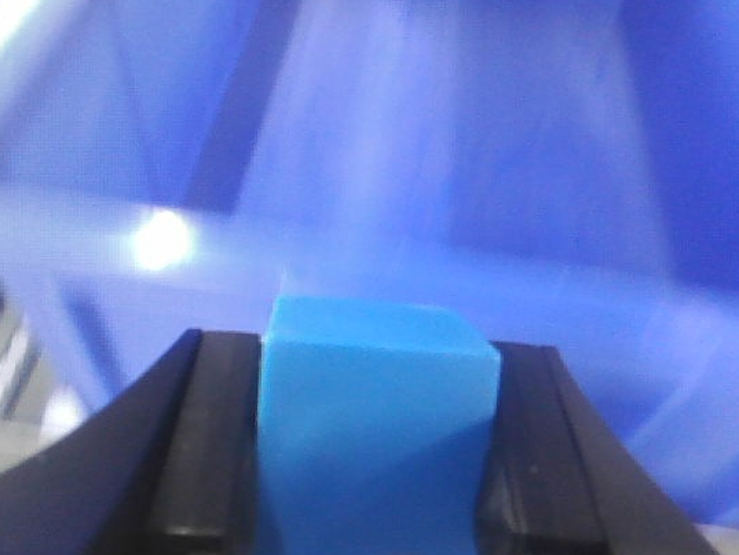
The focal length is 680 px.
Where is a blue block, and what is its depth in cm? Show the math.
Position in the image: (377, 390)
Edge pixels: (259, 428), (488, 444)
Span in the image = sqrt((488 - 259)^2 + (444 - 428)^2) = 230 px
Real span ≈ 3.3 cm
Distance = focal length * real span / span in the image = 680 * 3.3 / 230 = 9.8 cm
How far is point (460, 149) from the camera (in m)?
0.483
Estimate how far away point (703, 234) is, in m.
0.398
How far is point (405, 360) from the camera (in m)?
0.096
